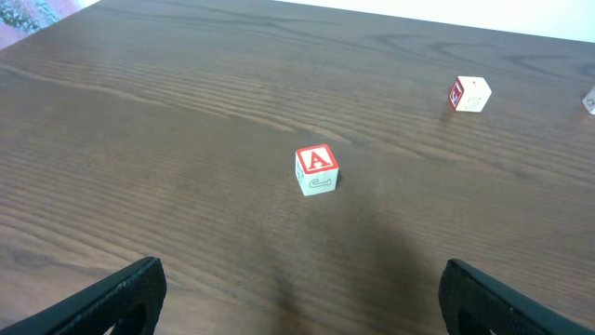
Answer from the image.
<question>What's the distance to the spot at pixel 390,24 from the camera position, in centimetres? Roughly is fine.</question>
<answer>About 51 cm.</answer>
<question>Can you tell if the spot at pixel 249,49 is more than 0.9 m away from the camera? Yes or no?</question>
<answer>No.</answer>
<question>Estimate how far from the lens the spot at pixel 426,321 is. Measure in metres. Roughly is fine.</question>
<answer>About 0.20 m.</answer>
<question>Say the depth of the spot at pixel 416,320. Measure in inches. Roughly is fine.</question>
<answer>About 8 in.</answer>
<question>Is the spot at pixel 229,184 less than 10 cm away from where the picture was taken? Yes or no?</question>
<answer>No.</answer>
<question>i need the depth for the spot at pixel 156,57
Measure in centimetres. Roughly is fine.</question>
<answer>About 42 cm.</answer>
